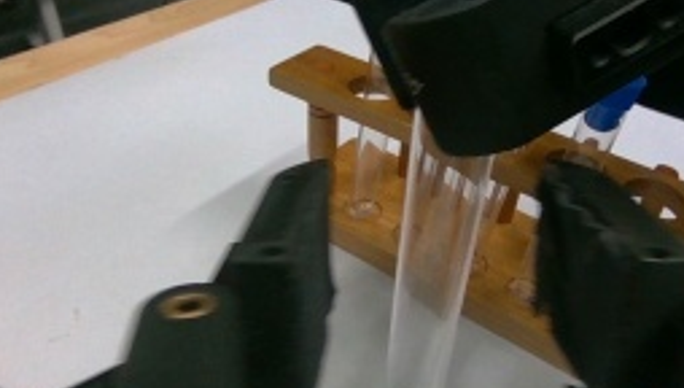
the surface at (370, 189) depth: 290mm
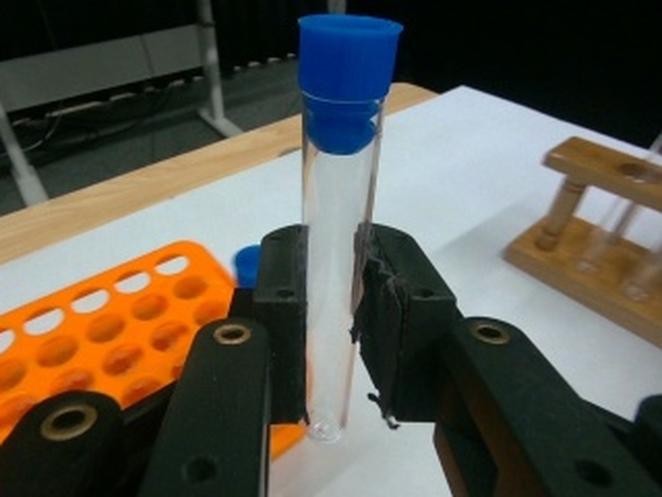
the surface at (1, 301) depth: 269mm
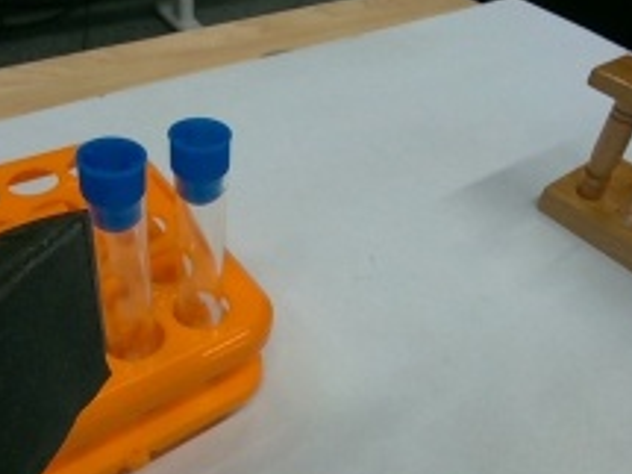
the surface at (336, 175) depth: 350mm
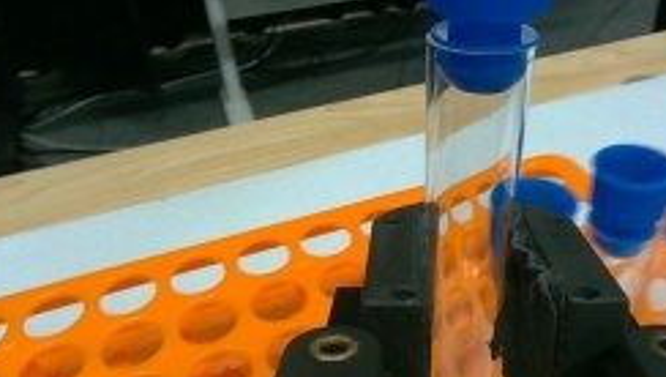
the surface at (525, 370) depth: 80mm
